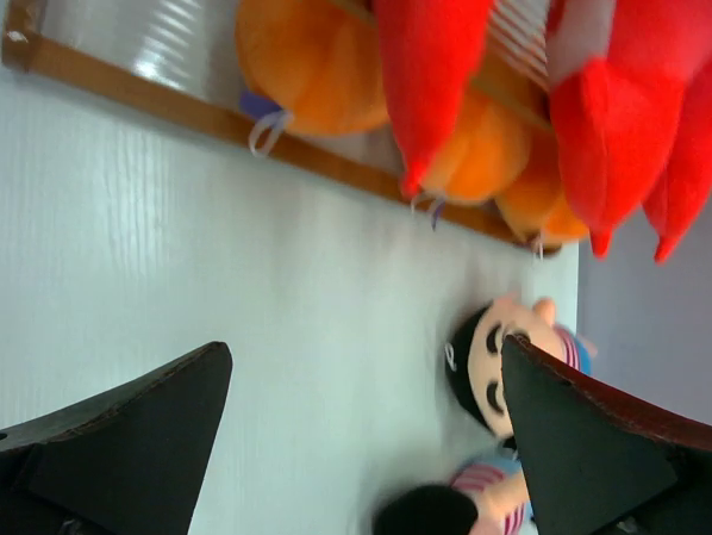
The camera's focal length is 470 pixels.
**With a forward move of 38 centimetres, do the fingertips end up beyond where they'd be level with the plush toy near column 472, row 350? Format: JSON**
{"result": true}

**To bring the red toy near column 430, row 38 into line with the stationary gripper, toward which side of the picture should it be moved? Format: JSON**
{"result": "left"}

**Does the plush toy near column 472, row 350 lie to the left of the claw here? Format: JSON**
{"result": false}

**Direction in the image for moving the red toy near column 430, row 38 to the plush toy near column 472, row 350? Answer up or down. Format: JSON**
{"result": "down"}

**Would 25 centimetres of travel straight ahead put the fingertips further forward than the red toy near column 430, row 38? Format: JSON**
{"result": true}

